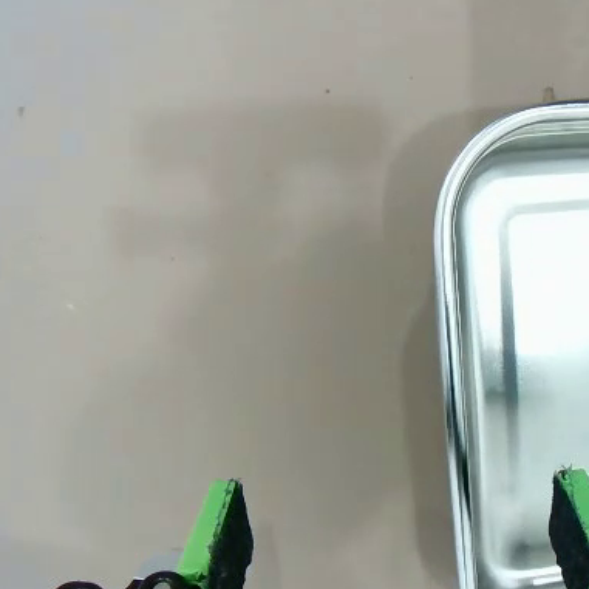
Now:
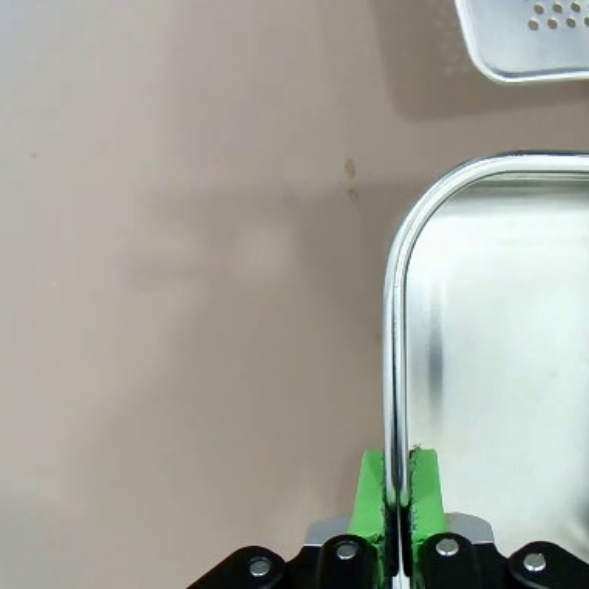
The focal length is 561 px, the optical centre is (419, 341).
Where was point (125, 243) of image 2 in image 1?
[187, 205]
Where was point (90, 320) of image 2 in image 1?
[138, 332]
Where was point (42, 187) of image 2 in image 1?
[43, 128]
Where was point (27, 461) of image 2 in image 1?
[67, 531]
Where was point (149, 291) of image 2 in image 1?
[233, 281]
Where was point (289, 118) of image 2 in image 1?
out of view
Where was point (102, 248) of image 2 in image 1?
[148, 215]
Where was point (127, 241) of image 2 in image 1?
[189, 202]
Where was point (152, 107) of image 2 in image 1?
out of view
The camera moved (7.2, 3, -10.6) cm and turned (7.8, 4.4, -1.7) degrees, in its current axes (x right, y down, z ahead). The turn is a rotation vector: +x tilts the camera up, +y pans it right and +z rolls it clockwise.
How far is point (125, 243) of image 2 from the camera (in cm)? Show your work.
In image 1: (187, 205)
Lens distortion: too large to triangulate
Estimated depth: about 27.8 cm
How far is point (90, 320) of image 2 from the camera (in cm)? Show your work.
In image 1: (138, 332)
Lens distortion: too large to triangulate
Estimated depth: about 28.0 cm
